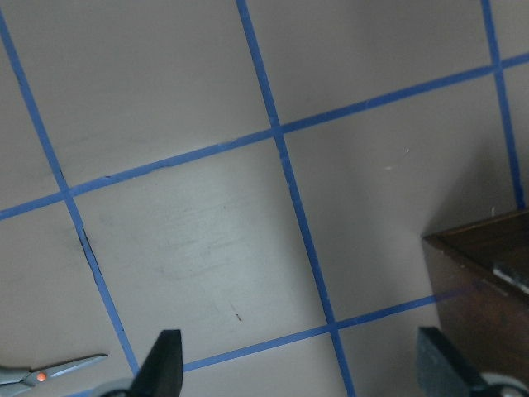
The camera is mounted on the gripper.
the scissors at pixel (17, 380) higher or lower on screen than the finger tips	lower
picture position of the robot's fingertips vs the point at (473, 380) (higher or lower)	higher
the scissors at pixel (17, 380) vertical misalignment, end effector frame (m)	0.17 down
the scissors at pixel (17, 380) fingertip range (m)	0.42
